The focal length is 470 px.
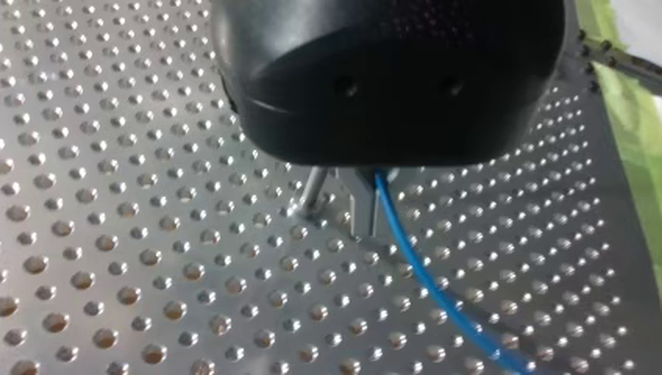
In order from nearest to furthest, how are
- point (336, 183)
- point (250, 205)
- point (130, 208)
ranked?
point (130, 208), point (250, 205), point (336, 183)

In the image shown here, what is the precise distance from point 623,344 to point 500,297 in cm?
7.6

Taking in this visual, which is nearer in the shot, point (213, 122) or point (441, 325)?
point (441, 325)

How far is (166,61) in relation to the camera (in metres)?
0.298

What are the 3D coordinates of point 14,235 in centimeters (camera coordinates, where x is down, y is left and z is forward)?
(1.4, 13.9, 20.5)

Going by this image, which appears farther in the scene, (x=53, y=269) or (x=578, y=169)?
(x=578, y=169)

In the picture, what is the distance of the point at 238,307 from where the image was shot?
0.215 metres

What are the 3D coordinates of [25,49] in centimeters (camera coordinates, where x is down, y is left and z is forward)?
(-8.8, 17.9, 27.3)

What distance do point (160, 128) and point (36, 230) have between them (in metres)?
0.083

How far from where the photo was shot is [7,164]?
0.225 meters

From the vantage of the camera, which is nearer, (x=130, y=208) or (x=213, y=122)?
(x=130, y=208)

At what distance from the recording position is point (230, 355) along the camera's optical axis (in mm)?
201

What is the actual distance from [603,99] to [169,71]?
0.363 m

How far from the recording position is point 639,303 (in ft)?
0.943

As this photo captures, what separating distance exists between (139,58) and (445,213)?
0.208m

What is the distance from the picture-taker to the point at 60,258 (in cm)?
20.5

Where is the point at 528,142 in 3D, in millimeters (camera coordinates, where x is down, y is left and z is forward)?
(-44, -142, 351)

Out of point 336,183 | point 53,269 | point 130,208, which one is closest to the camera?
point 53,269

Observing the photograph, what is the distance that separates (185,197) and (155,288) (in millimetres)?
52

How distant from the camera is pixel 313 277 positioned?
235mm

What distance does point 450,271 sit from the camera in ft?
0.857

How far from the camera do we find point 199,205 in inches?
9.48

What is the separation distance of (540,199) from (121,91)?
0.887 ft
